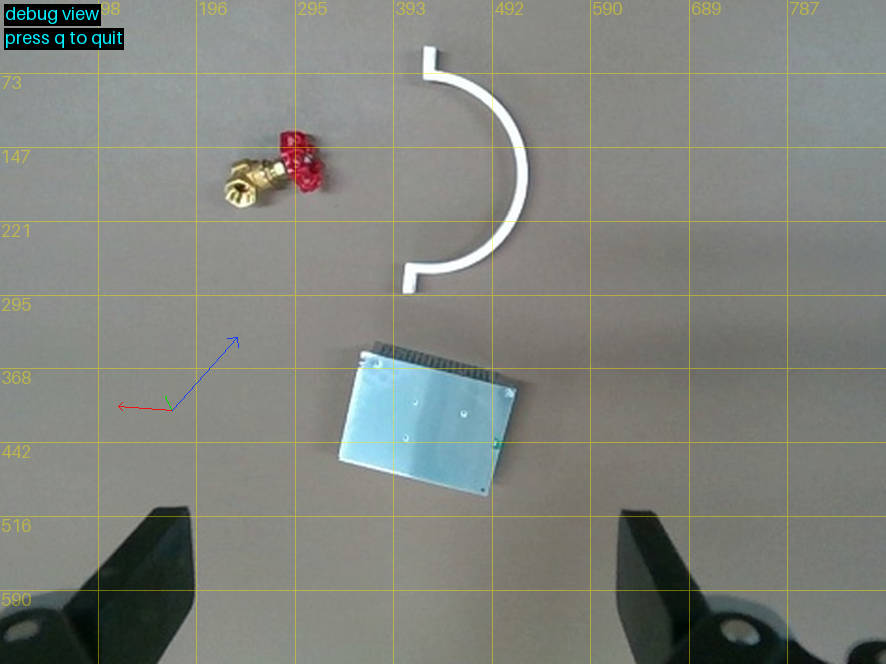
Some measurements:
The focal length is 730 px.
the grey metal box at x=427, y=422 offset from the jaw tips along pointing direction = 427mm
